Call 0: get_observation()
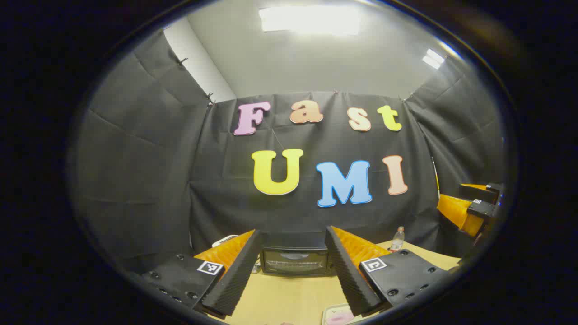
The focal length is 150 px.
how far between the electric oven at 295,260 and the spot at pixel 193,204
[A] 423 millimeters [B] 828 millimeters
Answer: [B] 828 millimeters
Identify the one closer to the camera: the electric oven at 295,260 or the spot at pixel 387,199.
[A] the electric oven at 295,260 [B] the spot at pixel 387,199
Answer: [A] the electric oven at 295,260
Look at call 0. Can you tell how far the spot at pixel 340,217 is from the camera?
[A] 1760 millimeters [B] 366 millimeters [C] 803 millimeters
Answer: [C] 803 millimeters
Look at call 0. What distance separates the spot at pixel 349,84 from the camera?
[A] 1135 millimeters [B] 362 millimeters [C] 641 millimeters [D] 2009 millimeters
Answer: [D] 2009 millimeters
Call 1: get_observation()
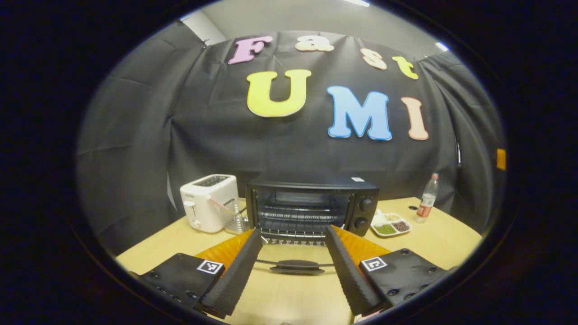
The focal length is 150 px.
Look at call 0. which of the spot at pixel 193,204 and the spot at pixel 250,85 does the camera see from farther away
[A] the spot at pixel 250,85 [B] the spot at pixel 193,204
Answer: [A] the spot at pixel 250,85
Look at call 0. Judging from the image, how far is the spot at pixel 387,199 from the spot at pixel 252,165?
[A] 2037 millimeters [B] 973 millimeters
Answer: [B] 973 millimeters
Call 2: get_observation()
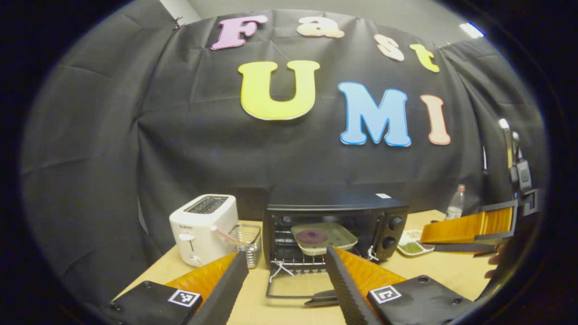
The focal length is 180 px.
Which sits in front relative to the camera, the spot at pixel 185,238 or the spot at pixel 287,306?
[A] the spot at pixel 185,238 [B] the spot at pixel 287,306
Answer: [B] the spot at pixel 287,306
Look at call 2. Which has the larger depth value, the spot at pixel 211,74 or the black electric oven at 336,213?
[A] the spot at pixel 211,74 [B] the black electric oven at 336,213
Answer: [A] the spot at pixel 211,74
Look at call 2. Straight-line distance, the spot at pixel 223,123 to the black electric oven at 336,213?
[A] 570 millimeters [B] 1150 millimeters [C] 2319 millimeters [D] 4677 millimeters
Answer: [A] 570 millimeters
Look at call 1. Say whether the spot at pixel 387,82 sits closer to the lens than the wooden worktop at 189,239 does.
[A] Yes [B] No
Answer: [B] No
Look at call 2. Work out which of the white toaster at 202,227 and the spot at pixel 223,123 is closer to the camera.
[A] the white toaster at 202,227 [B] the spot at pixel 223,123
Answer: [A] the white toaster at 202,227
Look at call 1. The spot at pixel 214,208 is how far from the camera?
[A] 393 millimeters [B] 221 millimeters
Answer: [A] 393 millimeters
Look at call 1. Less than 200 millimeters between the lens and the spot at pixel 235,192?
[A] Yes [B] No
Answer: [B] No
